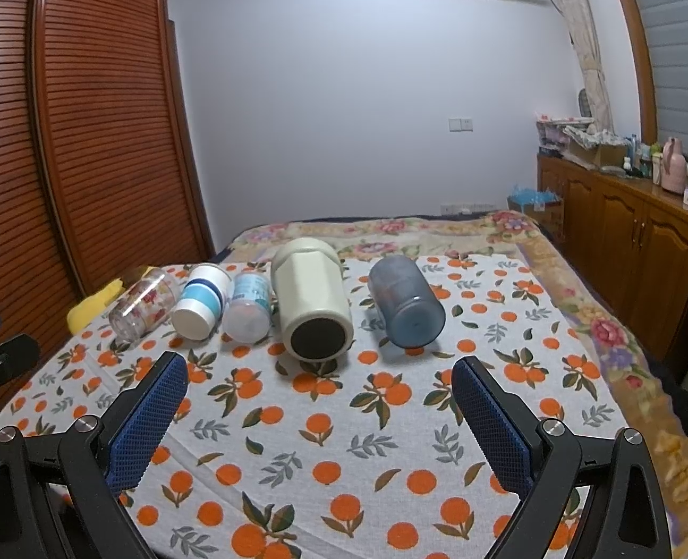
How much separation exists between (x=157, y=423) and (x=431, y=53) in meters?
2.39

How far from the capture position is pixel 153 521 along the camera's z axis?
163 mm

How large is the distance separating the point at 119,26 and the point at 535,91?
2504 mm

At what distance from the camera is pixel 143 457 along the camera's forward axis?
69 mm

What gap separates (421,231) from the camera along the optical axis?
1399 mm

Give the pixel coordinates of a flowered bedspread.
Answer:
[610,336]

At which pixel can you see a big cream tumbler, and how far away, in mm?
[311,306], 301 mm

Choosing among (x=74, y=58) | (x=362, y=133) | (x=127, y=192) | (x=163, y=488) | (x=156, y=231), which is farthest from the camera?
(x=362, y=133)

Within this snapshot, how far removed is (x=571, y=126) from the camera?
58.19 inches

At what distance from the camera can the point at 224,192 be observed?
2393 mm

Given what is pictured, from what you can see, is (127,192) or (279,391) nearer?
(279,391)

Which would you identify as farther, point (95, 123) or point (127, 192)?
point (127, 192)

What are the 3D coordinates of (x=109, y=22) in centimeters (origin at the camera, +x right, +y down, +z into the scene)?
(-84.3, -94.1, 67.1)

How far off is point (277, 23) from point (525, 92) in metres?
1.84

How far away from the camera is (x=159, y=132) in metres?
1.10

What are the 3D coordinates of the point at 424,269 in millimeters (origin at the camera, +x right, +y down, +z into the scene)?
(123, -15, 492)

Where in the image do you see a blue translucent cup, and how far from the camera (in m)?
(406,301), 0.315 m

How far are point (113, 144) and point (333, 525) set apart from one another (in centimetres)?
121.9

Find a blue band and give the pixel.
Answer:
(205, 297)

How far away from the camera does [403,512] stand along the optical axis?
179 mm

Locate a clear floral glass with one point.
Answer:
(145, 302)

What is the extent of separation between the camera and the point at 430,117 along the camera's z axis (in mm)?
1989

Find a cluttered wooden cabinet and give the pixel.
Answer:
(647, 224)
